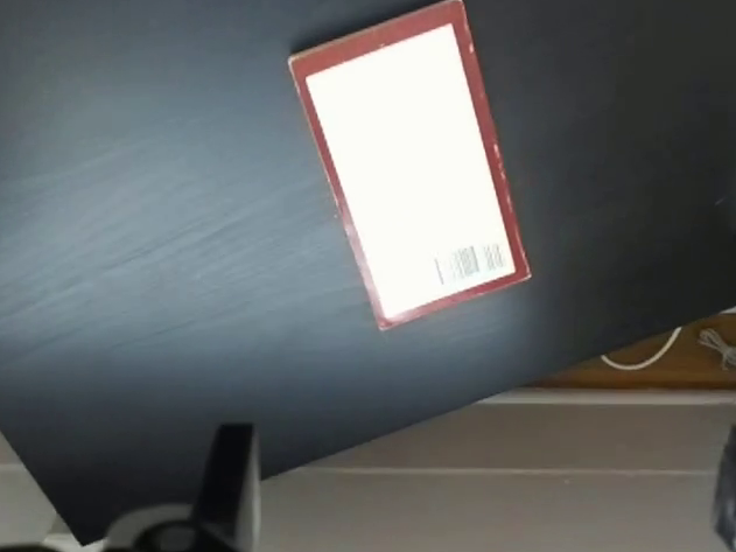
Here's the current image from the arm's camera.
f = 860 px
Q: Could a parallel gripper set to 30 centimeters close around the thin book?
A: Yes
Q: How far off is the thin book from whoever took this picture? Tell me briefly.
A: Estimated at 54.9 centimeters.
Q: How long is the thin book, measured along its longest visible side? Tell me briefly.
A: Somewhere around 18.8 centimeters.
